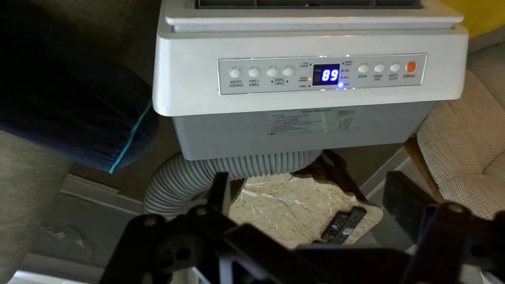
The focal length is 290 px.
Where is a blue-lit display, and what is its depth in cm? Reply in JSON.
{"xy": [326, 71], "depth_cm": 41.7}
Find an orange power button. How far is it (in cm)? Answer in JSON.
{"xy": [411, 66], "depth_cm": 43.9}
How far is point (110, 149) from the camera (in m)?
0.412
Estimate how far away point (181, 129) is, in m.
0.448
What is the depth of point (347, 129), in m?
0.517
